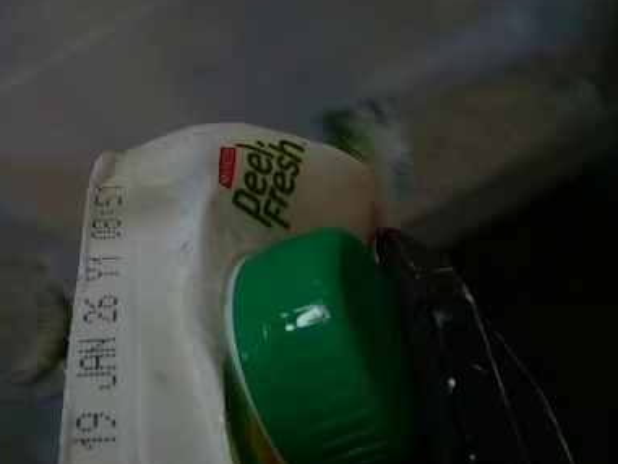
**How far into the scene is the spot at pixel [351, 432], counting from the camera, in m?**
0.072 meters.

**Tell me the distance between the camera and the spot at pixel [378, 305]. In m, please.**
0.081 meters.

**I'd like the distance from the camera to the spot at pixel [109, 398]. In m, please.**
0.074 meters.

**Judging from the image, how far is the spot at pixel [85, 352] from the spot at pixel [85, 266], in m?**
0.014 meters.

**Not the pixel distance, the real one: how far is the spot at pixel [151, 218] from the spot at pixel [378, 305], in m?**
0.035 meters.

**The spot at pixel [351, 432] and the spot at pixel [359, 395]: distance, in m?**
0.004 meters.

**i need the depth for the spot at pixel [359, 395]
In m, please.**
0.071 meters.

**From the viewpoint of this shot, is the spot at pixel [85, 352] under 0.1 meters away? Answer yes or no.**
Yes.

